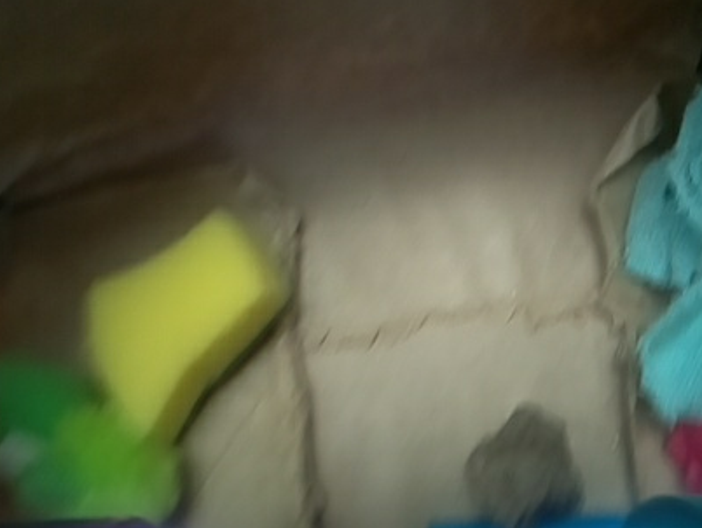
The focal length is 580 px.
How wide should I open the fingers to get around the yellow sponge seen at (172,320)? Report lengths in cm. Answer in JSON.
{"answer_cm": 4.0}
